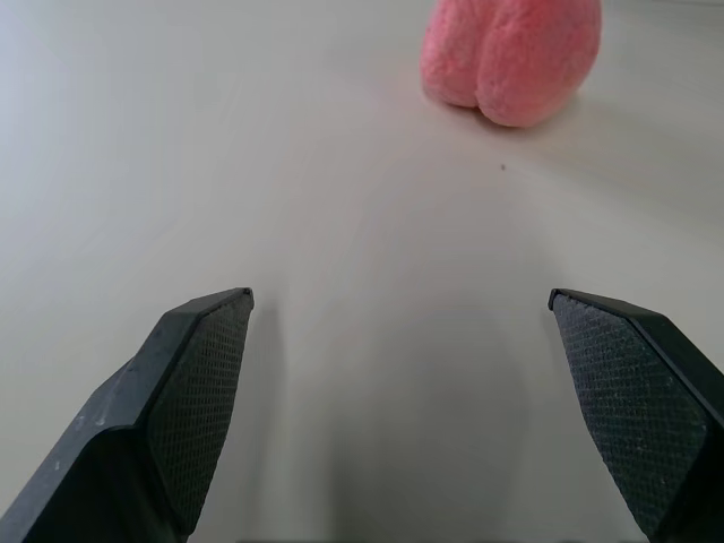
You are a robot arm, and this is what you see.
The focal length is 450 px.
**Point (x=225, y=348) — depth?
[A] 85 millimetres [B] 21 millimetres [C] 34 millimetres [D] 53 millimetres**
[A]

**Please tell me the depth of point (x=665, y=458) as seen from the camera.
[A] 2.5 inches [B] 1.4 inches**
[A]

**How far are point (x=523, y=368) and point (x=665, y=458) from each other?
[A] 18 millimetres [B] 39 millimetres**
[B]

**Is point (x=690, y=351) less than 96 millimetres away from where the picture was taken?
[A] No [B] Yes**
[B]

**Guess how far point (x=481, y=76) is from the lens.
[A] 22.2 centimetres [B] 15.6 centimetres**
[B]

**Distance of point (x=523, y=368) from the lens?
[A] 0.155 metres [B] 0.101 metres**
[B]

